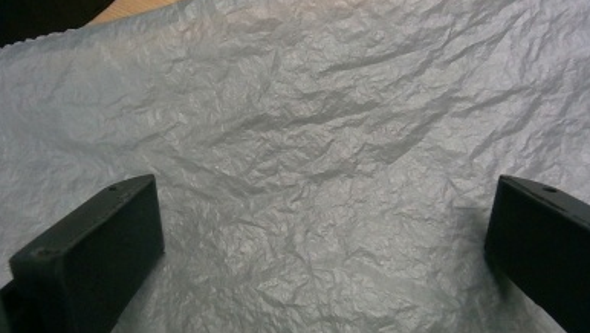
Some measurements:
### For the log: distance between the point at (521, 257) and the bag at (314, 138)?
7.7 cm

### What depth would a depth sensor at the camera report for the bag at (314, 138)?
13.1 cm

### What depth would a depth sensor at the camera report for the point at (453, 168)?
13.1 cm

